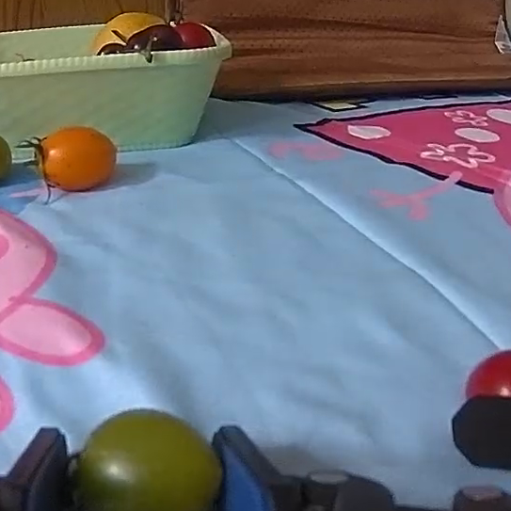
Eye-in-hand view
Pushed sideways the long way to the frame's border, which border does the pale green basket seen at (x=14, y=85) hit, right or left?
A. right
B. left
A. right
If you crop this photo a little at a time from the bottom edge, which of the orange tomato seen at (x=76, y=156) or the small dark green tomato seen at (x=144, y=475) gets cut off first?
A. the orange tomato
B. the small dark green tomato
B. the small dark green tomato
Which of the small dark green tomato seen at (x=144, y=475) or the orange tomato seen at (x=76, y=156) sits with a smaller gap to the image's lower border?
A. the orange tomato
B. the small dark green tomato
B. the small dark green tomato
